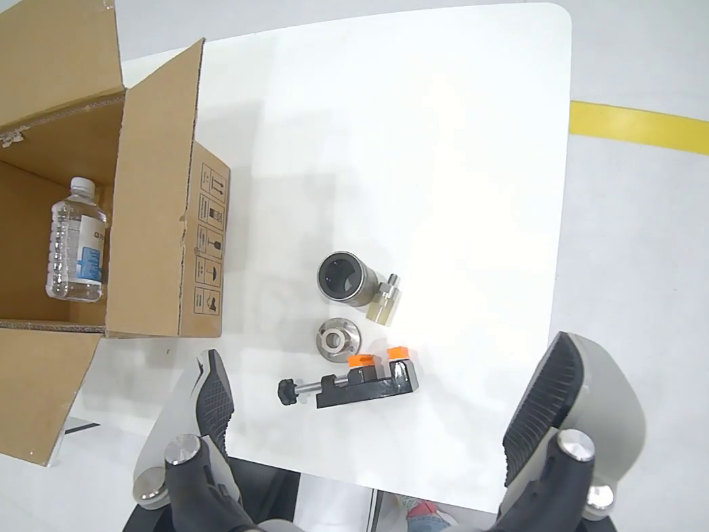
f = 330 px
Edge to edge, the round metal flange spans 2.1 in.
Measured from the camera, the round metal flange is 15.7 in away.
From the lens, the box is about 10.4 in away.
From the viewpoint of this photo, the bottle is 18.0 in away.
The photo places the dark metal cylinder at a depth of 13.9 in.
